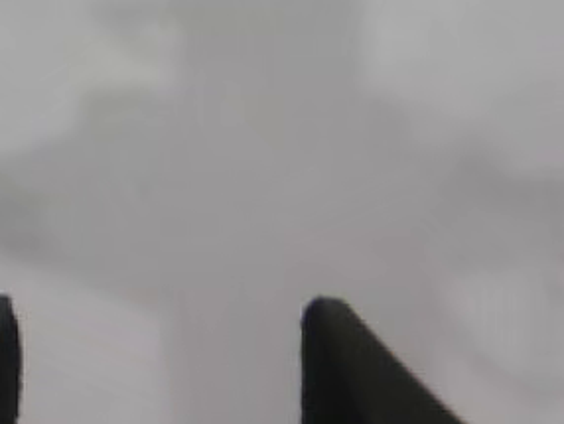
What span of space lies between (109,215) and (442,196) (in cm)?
8.2

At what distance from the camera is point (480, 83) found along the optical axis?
0.248 metres

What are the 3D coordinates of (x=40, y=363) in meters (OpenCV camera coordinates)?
(-0.062, 0.039, 0.259)

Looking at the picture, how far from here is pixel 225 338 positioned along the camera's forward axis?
25.9 centimetres

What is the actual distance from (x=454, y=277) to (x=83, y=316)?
9.3 centimetres

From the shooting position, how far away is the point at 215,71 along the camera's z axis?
0.807 ft

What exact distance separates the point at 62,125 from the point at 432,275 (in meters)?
0.099

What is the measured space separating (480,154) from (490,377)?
55 millimetres

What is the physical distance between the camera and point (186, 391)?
26.2cm

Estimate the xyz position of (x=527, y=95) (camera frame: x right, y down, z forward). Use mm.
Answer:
(58, -28, 249)

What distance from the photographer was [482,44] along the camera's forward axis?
0.246m

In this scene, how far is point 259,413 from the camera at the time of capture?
26.3 cm

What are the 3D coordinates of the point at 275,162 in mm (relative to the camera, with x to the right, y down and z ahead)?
(-2, -12, 251)

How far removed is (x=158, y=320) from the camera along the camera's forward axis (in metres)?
0.258

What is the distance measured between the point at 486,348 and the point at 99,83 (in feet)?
0.378

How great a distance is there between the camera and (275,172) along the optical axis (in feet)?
0.825

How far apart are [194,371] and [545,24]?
0.396 ft

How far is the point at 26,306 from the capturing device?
0.841 ft
